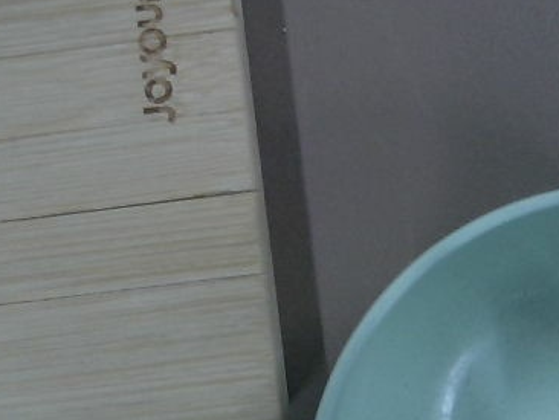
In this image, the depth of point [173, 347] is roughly 0.19m.
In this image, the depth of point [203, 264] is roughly 0.19m.
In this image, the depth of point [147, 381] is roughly 0.19m.
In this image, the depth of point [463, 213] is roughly 0.20m.
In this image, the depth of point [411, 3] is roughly 0.21m.
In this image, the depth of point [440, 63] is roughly 0.21m.
